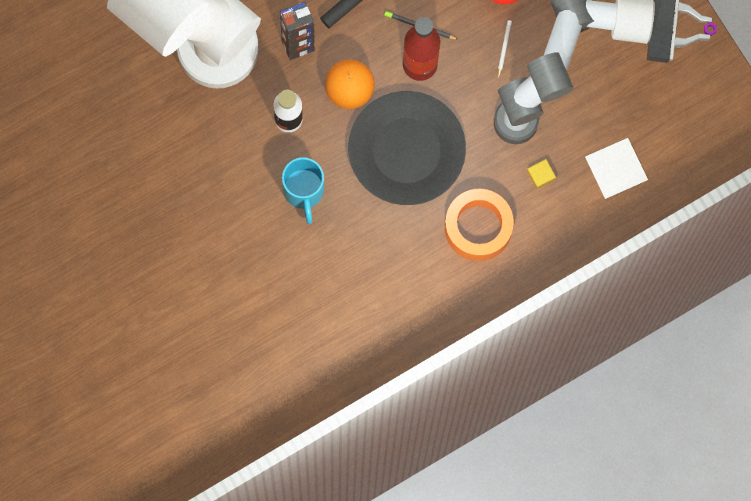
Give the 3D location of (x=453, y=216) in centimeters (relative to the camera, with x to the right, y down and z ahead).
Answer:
(13.0, -5.7, 519.2)

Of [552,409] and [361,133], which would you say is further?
[552,409]

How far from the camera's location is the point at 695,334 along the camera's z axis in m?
6.013

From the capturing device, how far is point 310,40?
5222 mm

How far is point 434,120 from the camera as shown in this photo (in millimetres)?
5266

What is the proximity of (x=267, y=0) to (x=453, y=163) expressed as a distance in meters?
0.431

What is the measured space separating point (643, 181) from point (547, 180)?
0.165 meters

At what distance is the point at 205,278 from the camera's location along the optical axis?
5213mm

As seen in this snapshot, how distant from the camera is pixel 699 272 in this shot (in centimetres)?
555.6

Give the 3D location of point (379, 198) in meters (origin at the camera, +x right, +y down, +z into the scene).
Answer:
(0.007, -0.088, 5.224)

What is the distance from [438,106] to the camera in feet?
17.262

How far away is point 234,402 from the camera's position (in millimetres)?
5170

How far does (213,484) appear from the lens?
5.141m

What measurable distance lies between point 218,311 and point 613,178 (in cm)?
70.6

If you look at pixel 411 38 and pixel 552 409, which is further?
pixel 552 409

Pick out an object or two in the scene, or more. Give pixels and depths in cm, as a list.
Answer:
- plate (407, 148): 526.1 cm
- tile (616, 168): 525.9 cm

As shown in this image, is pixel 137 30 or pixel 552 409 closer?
pixel 137 30

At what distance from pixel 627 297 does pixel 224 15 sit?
86.6 centimetres
